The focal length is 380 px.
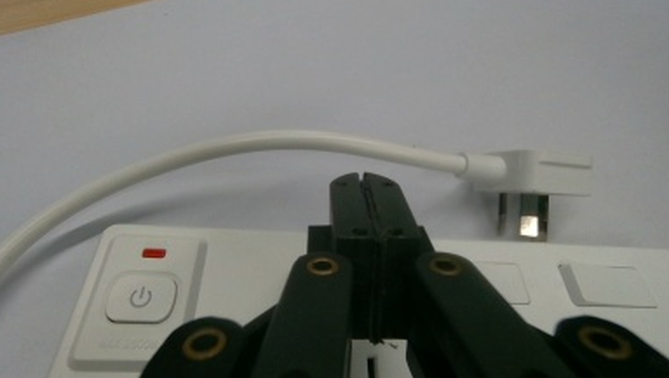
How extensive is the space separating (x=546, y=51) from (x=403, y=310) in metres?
0.25

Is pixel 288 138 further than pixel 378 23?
No

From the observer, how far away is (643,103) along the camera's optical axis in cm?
23.4

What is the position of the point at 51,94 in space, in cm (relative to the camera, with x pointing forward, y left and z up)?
(17.7, 13.7, 4.6)

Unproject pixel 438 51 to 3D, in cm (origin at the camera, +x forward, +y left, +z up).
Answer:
(23.8, -6.5, 8.7)

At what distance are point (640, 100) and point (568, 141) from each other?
75mm

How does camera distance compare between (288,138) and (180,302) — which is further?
(288,138)

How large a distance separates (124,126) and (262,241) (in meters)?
0.10

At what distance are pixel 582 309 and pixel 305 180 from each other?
0.11 m

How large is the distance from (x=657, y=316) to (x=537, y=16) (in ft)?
0.77

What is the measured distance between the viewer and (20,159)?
0.15 metres

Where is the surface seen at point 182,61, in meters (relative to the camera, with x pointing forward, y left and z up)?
(0.202, 0.083, 0.069)

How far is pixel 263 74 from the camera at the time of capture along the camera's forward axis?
20.5cm

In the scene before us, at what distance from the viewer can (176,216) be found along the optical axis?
14.8 cm

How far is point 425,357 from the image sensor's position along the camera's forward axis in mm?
70

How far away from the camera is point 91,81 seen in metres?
0.19

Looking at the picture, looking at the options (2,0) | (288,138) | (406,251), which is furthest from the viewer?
(2,0)

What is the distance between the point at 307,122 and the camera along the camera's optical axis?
188mm

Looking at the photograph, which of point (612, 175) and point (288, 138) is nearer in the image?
point (288, 138)

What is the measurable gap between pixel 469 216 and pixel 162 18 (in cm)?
20.7

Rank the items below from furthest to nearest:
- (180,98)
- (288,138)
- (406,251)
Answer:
1. (180,98)
2. (288,138)
3. (406,251)

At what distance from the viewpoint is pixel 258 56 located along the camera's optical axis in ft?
0.70

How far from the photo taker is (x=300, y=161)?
17.3 cm
